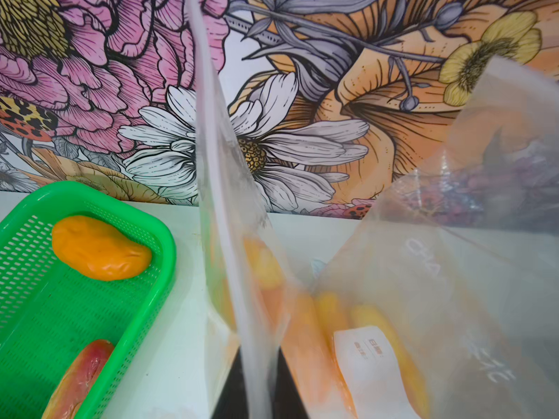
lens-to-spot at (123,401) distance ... 11.2 inches.
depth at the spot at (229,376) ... 2.8 inches.
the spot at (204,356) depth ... 12.4 inches.
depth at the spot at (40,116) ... 10.4 inches.
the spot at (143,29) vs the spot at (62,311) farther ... The spot at (62,311).
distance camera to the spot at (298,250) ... 15.3 inches.
